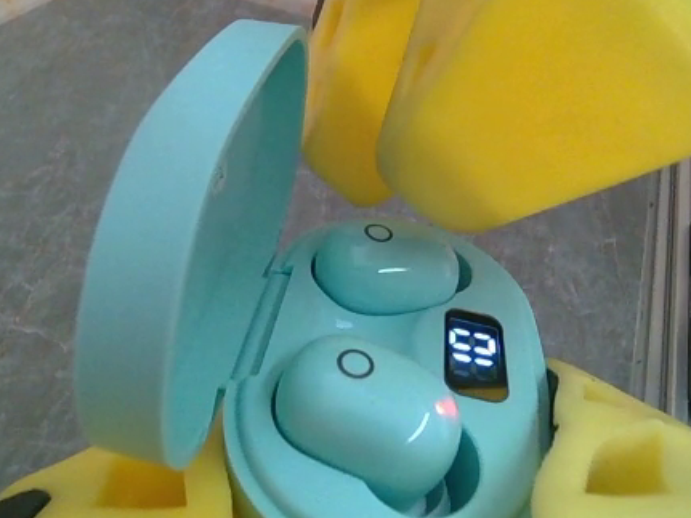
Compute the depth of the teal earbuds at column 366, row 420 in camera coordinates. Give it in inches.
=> Approximately 2.5 in.
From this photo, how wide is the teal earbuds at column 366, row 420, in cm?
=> roughly 1.3 cm
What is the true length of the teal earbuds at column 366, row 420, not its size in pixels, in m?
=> That's around 0.021 m.
